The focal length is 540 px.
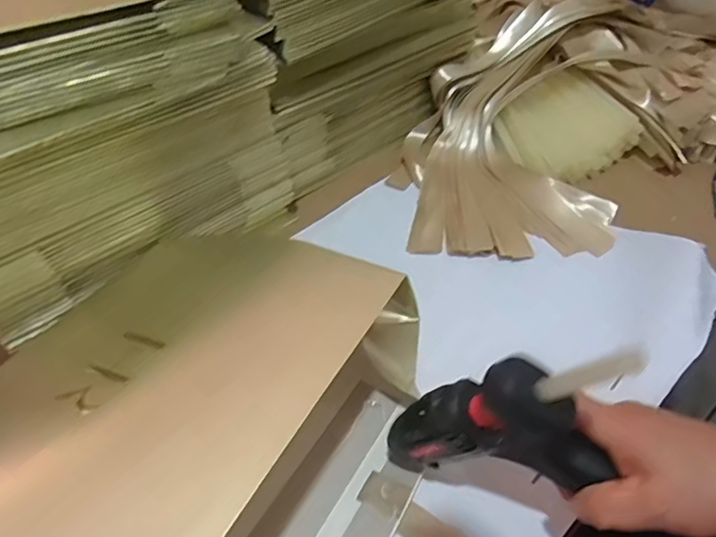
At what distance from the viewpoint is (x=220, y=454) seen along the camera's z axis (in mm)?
586

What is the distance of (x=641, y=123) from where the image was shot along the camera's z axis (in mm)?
624

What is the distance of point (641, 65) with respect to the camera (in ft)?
2.170

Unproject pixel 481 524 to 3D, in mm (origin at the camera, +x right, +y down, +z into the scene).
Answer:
(88, 181, 368)

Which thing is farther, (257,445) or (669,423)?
(257,445)

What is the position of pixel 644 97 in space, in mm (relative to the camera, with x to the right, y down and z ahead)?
(353, -211, 626)

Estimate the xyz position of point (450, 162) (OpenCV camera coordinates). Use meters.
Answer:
(0.114, -0.129, 0.649)

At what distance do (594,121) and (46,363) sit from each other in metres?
0.655

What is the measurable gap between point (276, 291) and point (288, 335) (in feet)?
0.171

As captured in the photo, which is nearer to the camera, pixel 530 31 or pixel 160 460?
pixel 160 460

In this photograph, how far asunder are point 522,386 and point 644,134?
49.9 cm

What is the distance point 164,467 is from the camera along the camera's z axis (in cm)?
56.8

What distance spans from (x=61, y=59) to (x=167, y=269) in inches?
9.92

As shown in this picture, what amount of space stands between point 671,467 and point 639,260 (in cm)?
29.9

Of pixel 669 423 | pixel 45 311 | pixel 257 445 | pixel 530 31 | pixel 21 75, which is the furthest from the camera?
pixel 530 31

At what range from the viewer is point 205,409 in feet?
1.967

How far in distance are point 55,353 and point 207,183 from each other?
22.0cm

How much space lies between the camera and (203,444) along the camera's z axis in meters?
0.586

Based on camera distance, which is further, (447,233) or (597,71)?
(597,71)

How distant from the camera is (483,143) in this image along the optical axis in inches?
25.70

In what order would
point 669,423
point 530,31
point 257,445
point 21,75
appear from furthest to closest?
point 530,31 → point 257,445 → point 21,75 → point 669,423

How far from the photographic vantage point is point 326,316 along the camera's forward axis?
0.628 metres

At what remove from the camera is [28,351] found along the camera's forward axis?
549 mm
